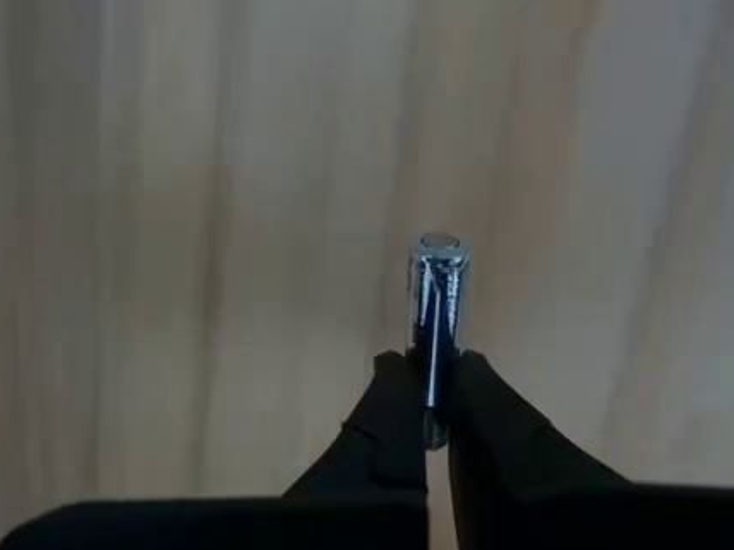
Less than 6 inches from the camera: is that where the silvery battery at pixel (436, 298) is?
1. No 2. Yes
2. Yes
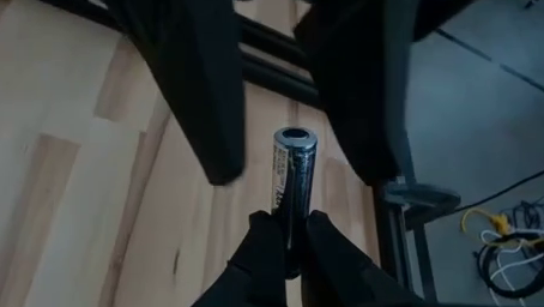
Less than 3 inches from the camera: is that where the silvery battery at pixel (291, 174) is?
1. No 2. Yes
1. No
